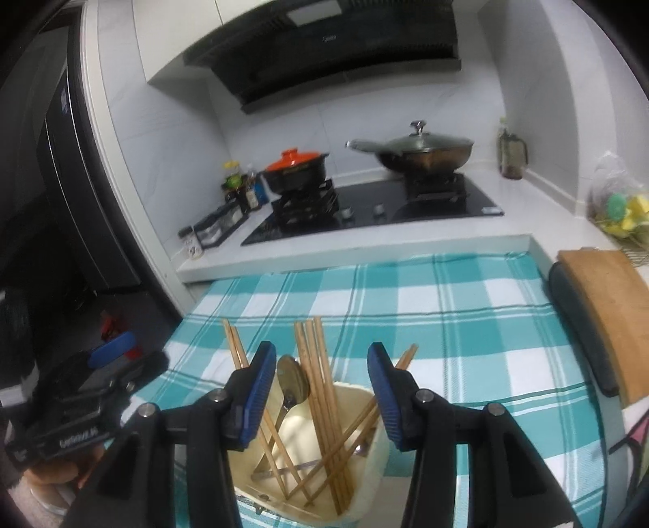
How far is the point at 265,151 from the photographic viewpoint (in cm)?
100.2

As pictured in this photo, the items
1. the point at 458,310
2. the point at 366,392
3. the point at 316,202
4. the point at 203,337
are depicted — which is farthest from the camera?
the point at 316,202

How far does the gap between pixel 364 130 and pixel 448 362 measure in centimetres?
90.4

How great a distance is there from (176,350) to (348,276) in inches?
17.20

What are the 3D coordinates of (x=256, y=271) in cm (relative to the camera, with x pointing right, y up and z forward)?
(-16.9, 2.4, 65.3)

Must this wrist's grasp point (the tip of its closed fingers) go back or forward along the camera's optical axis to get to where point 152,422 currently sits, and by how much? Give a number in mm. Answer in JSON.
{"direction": "back", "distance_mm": 69}

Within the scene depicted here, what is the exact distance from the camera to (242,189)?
1.000 m

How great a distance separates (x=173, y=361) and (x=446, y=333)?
550mm

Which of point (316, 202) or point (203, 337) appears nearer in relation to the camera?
point (203, 337)

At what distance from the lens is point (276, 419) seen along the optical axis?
23.9cm

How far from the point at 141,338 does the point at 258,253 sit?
107.1 centimetres

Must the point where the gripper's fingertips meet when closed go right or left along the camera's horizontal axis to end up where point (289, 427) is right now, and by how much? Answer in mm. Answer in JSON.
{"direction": "left", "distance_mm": 44}

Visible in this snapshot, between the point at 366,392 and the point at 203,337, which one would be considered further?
the point at 203,337

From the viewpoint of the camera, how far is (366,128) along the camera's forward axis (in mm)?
848

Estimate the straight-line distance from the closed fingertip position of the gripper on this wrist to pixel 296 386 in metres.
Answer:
0.095

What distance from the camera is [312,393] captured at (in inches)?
8.25

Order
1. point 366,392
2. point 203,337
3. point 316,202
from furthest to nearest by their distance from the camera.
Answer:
point 316,202 → point 203,337 → point 366,392

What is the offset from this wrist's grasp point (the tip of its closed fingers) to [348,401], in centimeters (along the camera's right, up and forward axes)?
(2.4, -7.3, 7.9)

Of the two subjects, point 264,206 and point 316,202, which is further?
point 264,206

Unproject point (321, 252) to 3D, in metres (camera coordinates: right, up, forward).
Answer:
(0.003, 0.064, 0.568)

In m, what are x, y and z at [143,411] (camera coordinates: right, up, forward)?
(-0.062, -0.046, 0.063)

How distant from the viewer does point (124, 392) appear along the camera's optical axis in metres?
0.103

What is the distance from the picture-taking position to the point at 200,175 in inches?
33.87

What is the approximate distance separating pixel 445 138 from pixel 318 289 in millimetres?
552

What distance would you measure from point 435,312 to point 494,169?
2.726 ft

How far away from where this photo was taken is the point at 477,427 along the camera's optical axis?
0.061m

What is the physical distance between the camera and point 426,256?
1.624 feet
